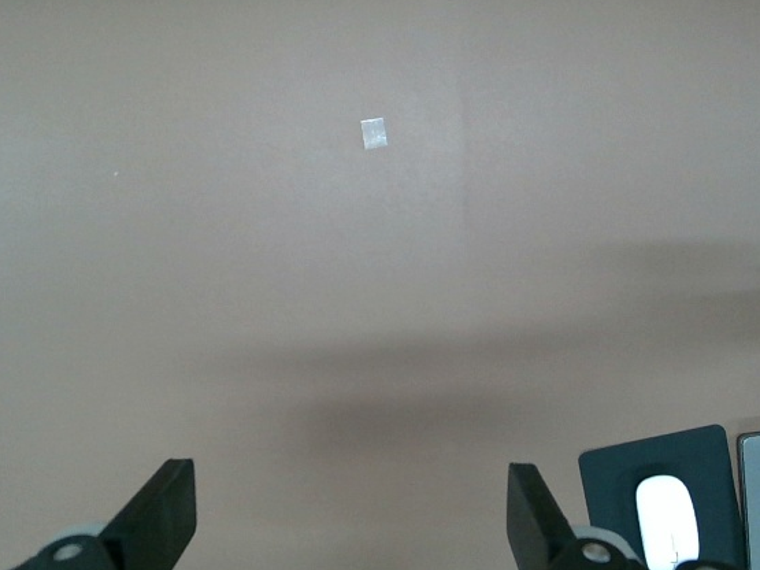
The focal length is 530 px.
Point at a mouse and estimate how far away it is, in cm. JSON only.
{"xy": [664, 521], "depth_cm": 57.0}
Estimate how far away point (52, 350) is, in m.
0.586
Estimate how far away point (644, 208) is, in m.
0.556
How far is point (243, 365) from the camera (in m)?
0.582
